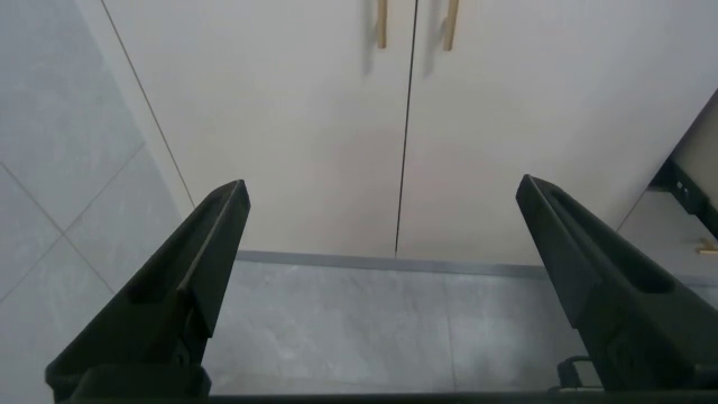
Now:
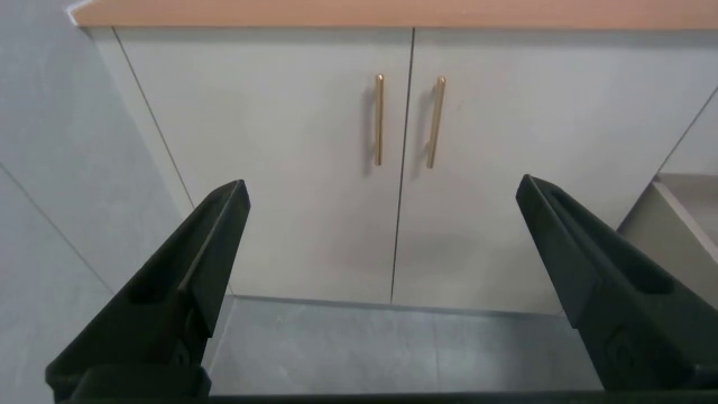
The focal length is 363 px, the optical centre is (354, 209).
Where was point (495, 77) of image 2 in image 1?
out of view
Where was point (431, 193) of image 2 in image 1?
[446, 98]
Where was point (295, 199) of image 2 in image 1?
[282, 111]
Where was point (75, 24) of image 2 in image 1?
out of view
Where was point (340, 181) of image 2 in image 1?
[335, 82]
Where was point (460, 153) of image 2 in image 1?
[484, 34]
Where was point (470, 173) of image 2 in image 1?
[496, 66]
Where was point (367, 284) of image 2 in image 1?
[368, 232]
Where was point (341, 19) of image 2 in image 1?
out of view
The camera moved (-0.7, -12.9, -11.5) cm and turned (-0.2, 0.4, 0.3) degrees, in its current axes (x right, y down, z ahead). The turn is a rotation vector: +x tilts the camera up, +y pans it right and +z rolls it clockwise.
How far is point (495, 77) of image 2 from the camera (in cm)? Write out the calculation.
In image 1: out of view, so can't triangulate
Estimated depth: about 45.9 cm
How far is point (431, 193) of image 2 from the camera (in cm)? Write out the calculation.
In image 1: (446, 98)
Lens distortion: small
Corrected for the turn = (446, 98) rotated by (0.2, -0.4, -0.3) degrees = (443, 96)
Disparity in y = 96 - 193 = -97 px
Pixels from centre = 96 - 209 = -113 px
Depth = (focal length * move down - pixels from centre * move ahead) / disparity = (363 * (-12.9) - (-113) * (-11.5)) / (-97) = (-4682.7 - 1299.5) / (-97) = -5982.2 / (-97) = 61.7 cm
